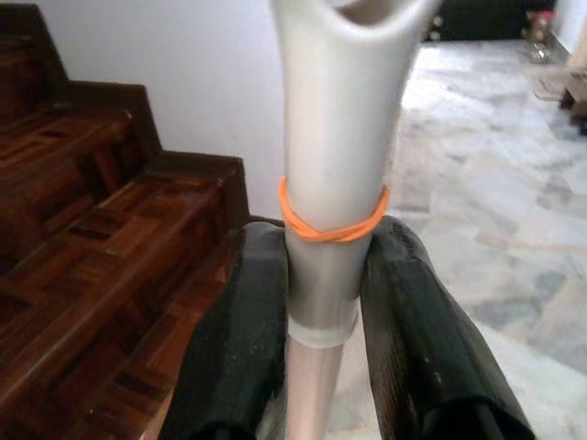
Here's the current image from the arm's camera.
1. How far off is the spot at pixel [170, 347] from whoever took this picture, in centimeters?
The spot at pixel [170, 347] sits about 76 centimeters away.
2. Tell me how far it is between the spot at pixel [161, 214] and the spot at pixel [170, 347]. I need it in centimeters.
I get 28 centimeters.
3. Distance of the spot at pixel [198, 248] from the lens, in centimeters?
86 centimeters from the camera.
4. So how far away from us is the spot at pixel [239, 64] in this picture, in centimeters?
Its depth is about 73 centimeters.
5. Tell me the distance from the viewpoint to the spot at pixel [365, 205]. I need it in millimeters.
70 millimeters or so.
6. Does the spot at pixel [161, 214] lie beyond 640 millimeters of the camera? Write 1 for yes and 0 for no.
1
